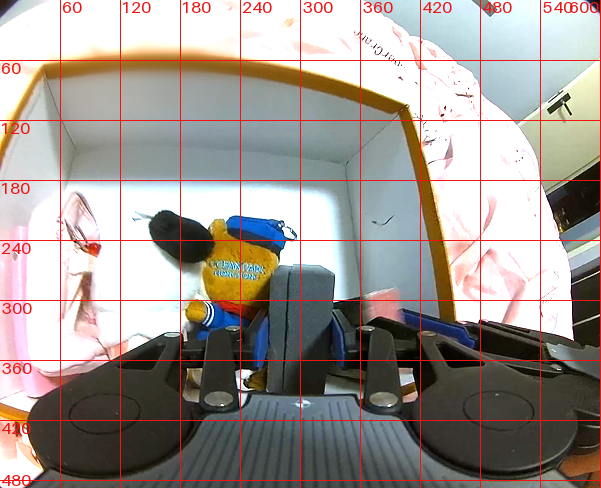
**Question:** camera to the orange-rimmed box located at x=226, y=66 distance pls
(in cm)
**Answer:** 15.8 centimetres

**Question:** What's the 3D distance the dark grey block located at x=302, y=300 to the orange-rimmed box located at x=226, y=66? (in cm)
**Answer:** 16.2 centimetres

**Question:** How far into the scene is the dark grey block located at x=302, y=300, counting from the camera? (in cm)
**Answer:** 13.4 centimetres

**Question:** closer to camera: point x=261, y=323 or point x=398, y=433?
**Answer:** point x=398, y=433

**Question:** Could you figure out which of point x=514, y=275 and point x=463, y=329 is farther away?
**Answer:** point x=514, y=275

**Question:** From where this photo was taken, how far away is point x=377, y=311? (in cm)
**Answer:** 16.5 centimetres

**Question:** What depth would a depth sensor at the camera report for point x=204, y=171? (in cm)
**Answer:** 24.6 centimetres

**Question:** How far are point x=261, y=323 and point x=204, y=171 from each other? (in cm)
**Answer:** 18.0 centimetres

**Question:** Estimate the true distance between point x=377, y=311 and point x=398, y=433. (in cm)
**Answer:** 12.0 centimetres

